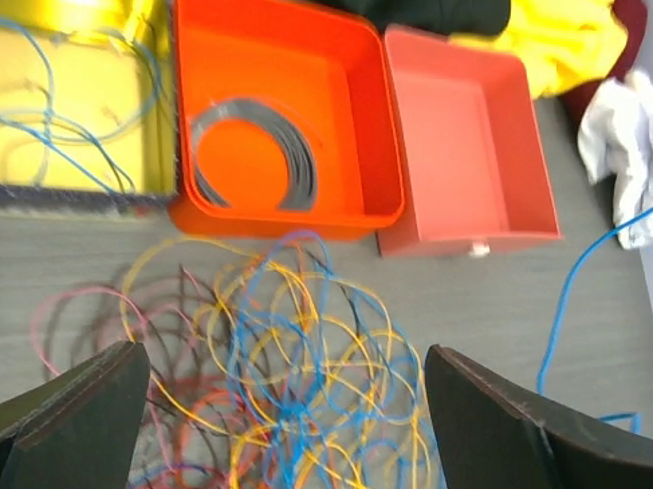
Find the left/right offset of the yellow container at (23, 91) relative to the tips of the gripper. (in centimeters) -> Left 18.8 cm.
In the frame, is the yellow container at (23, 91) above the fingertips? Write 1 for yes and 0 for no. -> 1.
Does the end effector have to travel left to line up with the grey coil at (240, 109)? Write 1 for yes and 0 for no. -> 1
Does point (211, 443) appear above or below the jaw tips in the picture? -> Below.
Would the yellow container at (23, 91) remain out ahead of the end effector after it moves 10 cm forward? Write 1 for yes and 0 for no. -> 1
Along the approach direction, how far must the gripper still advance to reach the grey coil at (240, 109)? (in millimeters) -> About 321 mm.
